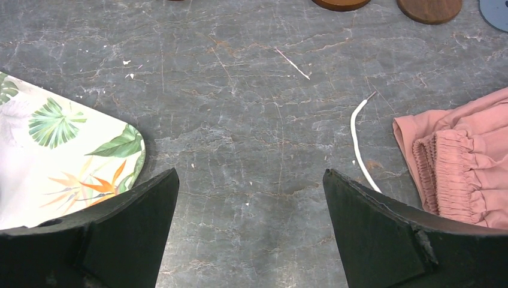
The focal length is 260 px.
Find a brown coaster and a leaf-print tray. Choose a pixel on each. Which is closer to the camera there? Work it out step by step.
Brown coaster: pixel (428, 11), depth ≈ 36.5 cm
Leaf-print tray: pixel (73, 150), depth ≈ 31.6 cm
Comparison: 31.6 < 36.5
Closer: leaf-print tray
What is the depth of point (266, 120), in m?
0.325
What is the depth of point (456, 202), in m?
0.248
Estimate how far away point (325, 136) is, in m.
0.315
